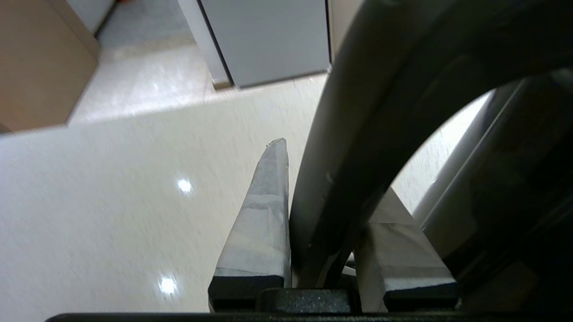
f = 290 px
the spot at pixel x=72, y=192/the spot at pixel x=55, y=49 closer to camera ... the spot at pixel x=72, y=192
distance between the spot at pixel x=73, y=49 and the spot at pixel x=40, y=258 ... 2.58 m
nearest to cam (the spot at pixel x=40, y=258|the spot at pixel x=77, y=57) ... the spot at pixel x=40, y=258
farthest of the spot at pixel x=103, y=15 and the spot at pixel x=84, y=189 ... the spot at pixel x=103, y=15
